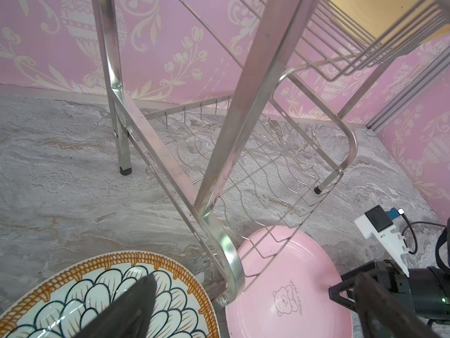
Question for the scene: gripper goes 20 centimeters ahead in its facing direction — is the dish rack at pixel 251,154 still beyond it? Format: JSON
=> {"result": true}
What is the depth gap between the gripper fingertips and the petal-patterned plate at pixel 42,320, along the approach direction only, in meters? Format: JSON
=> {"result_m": 0.055}
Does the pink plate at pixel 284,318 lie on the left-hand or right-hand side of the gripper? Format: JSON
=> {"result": "right"}
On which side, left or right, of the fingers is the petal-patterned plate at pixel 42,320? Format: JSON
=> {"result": "left"}
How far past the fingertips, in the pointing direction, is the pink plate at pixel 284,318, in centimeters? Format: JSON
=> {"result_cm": 11.1}
